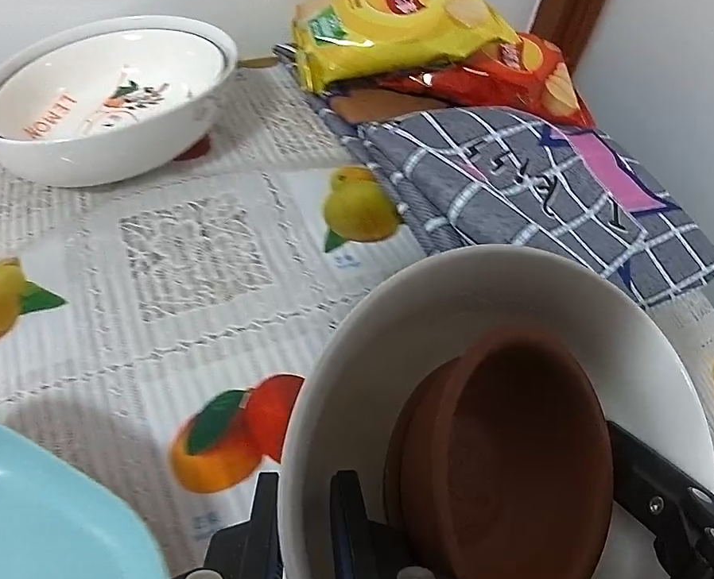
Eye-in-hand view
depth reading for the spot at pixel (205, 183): 30.9cm
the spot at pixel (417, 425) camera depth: 10.1cm
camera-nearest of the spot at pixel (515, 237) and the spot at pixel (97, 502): the spot at pixel (97, 502)
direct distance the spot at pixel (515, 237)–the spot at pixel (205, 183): 19.6cm
